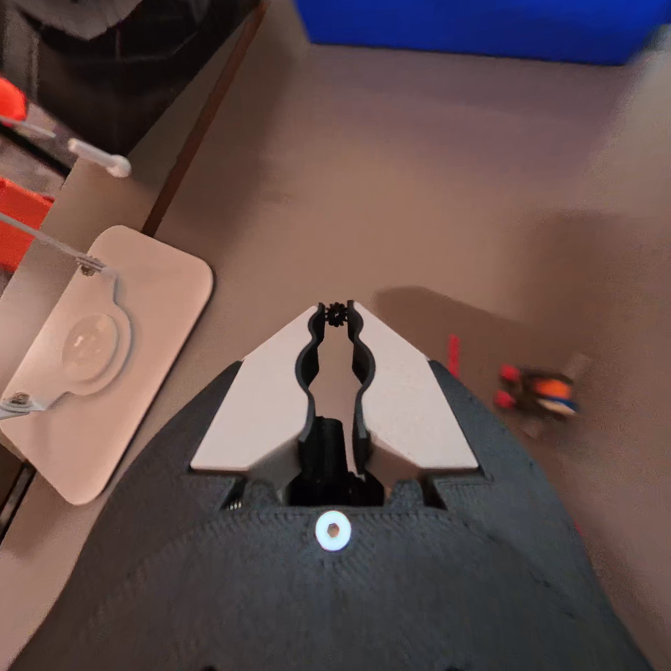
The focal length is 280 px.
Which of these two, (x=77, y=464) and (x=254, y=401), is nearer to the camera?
(x=254, y=401)

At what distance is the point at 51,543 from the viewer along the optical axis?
231 millimetres

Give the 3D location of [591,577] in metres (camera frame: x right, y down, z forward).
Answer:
(0.043, 0.040, 0.047)

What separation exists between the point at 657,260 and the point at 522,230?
72 millimetres

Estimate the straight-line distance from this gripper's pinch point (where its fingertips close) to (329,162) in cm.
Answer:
16.2

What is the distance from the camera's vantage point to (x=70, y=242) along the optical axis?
1.016ft

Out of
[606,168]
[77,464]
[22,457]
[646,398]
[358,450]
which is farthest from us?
[22,457]

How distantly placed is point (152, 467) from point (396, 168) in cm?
24.5

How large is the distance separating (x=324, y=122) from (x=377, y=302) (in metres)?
0.179

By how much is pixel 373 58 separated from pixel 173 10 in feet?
0.664

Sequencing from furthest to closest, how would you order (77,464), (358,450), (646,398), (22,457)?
(22,457) → (77,464) → (646,398) → (358,450)

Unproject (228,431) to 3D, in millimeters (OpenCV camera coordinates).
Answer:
(-27, 24, 71)

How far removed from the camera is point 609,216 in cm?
17.6

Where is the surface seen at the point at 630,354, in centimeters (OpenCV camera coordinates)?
(16.6, 1.1, 15.8)

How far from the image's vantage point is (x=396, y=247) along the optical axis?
0.210 meters

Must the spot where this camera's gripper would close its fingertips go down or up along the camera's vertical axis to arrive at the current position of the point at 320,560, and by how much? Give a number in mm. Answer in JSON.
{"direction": "down", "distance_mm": 52}

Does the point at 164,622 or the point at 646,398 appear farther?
the point at 646,398

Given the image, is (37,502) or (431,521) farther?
(37,502)

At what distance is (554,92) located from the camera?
203mm

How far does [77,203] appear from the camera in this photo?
0.323 meters

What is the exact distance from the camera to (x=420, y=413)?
0.249 ft

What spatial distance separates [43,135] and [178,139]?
100.03 inches

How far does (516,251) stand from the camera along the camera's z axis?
0.187 metres

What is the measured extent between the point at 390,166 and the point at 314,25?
16.8 centimetres

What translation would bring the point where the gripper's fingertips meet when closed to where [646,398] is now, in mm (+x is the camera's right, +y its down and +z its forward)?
(168, 50, 0)

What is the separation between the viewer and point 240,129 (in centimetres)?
27.9

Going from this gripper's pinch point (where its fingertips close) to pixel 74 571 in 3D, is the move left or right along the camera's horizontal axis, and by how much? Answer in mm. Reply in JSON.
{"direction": "left", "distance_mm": 44}
